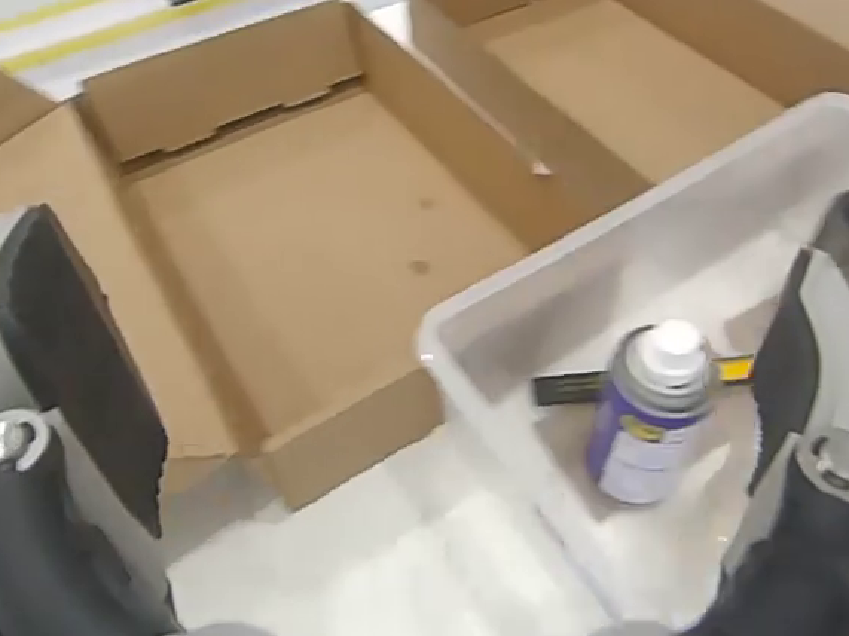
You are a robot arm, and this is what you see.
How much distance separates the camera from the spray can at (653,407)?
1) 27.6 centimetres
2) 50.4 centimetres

1) 27.6 centimetres

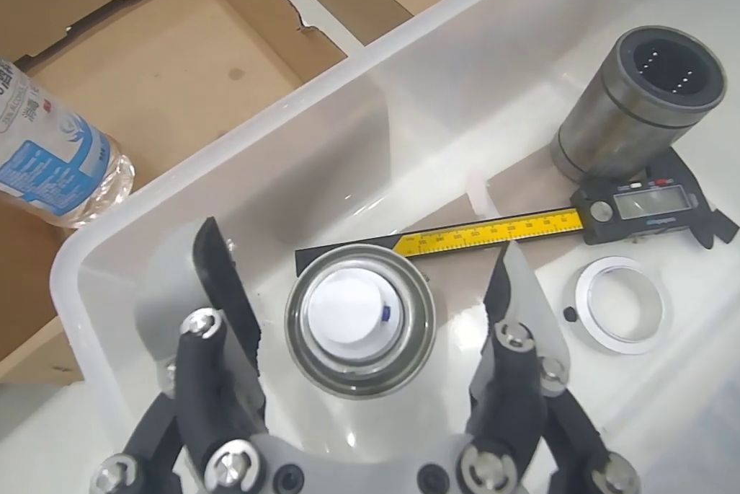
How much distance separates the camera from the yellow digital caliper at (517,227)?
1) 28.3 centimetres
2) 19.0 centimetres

2) 19.0 centimetres

